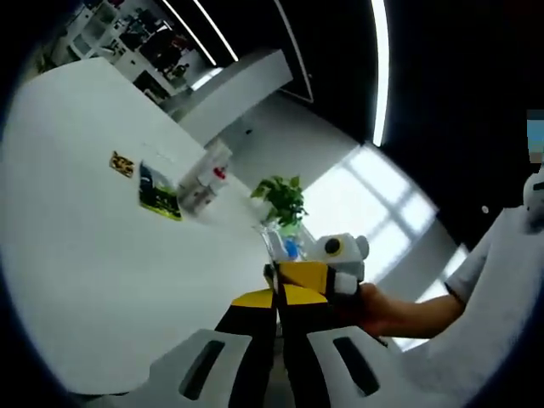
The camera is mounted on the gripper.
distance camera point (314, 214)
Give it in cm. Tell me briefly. Point (314, 214) has a depth from the camera of 243.1 centimeters.
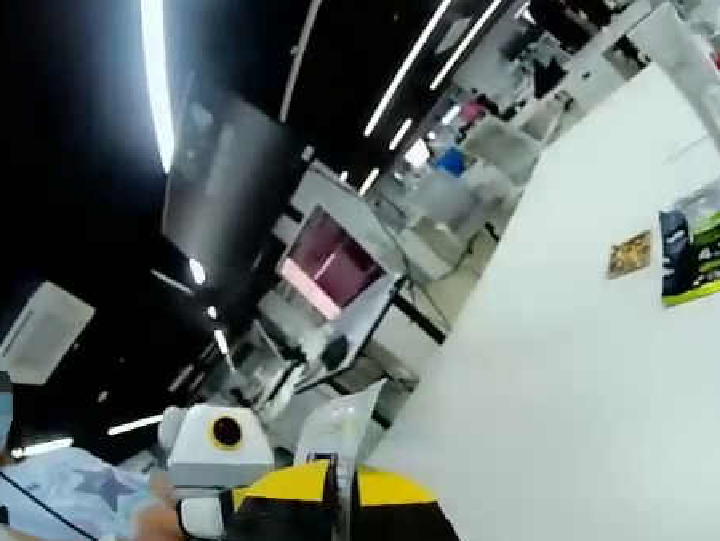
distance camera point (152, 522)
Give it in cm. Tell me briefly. Point (152, 522) has a depth from the camera of 14.7 centimeters.
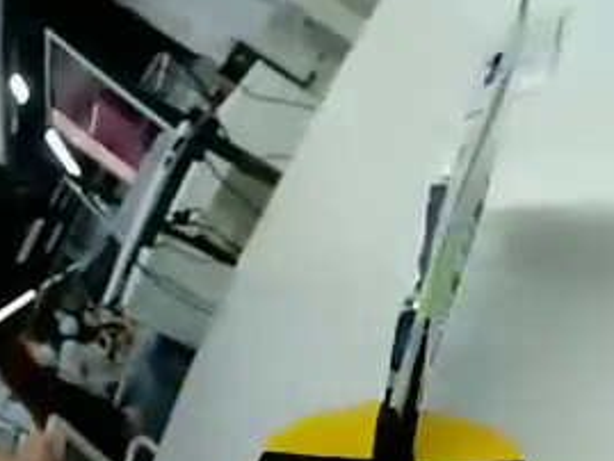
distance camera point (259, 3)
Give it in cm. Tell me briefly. Point (259, 3) has a depth from the camera of 401.1 centimeters.
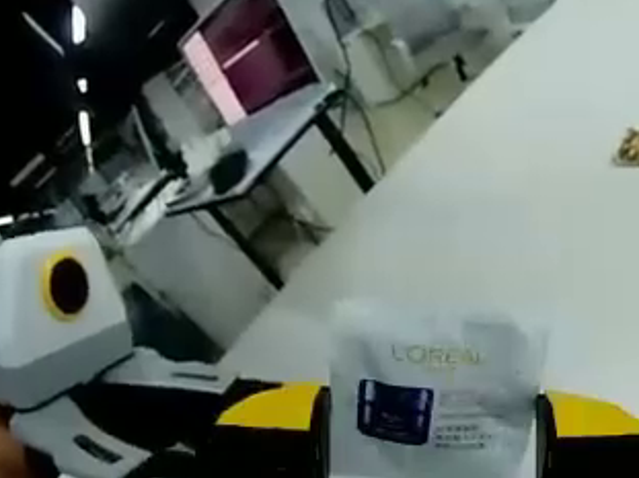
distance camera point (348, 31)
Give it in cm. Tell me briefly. Point (348, 31) has a depth from the camera of 361.8 centimeters.
